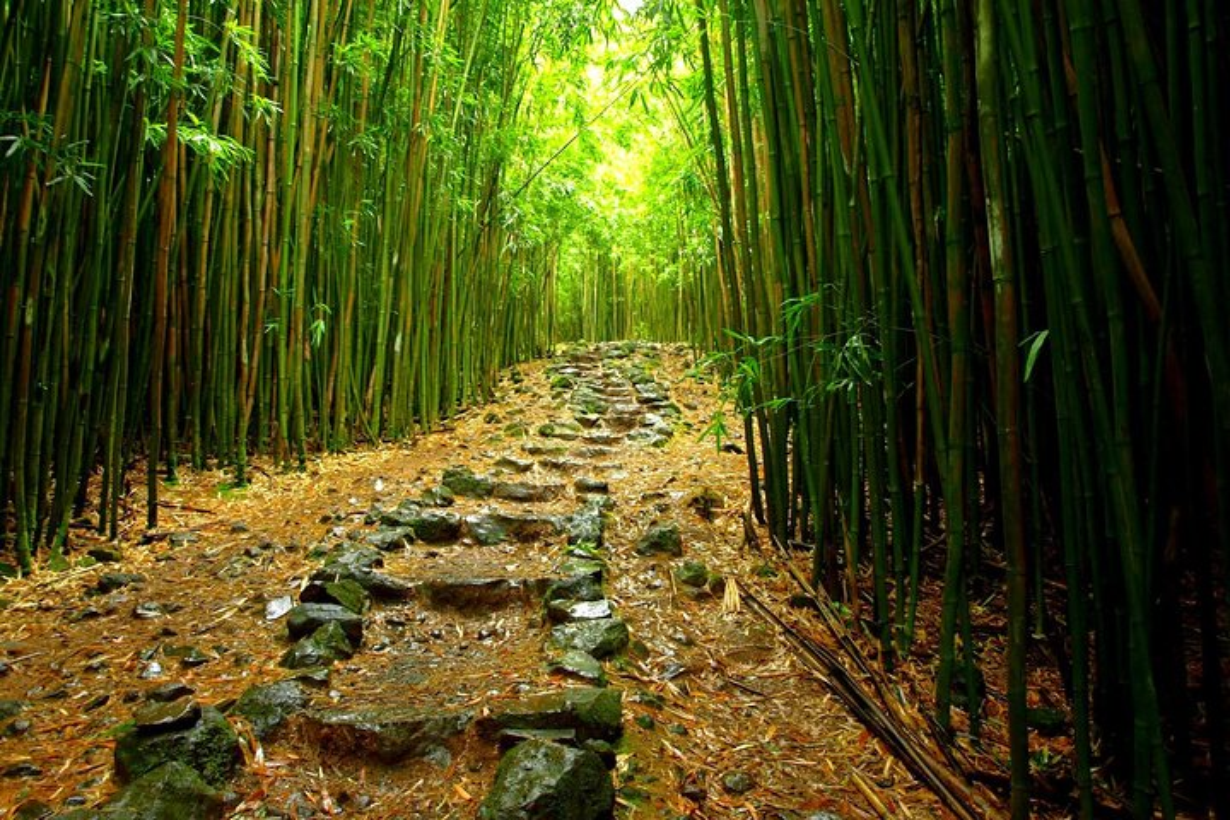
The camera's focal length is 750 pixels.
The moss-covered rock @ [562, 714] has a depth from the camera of two hundred thirteen centimetres.
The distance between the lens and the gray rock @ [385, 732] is two hundred eleven centimetres.
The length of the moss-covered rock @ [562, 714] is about forty-one centimetres.
